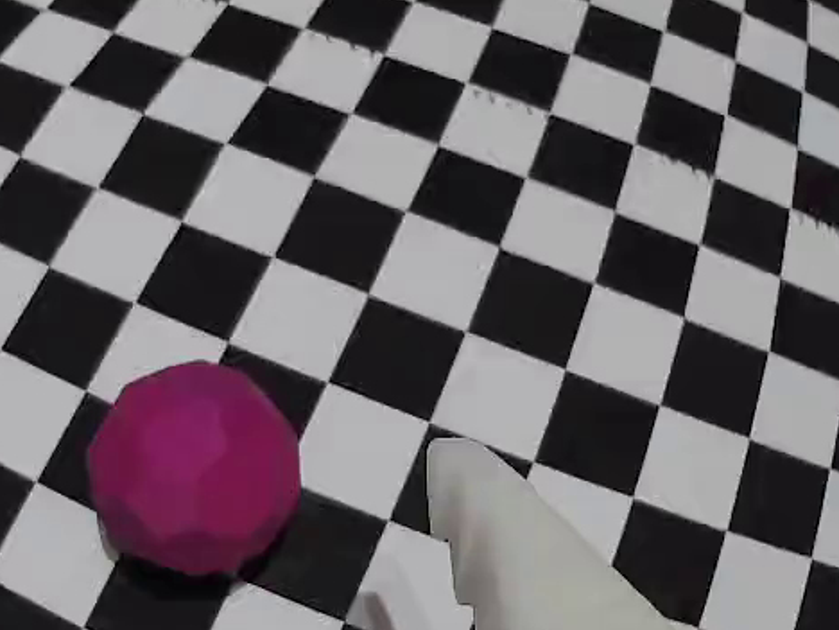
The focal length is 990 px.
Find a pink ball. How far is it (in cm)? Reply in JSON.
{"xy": [194, 460], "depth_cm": 13.8}
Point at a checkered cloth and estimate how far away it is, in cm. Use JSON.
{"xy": [474, 157], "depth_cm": 20.4}
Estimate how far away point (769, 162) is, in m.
0.209
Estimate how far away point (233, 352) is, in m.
0.181
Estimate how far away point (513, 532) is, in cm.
9.6
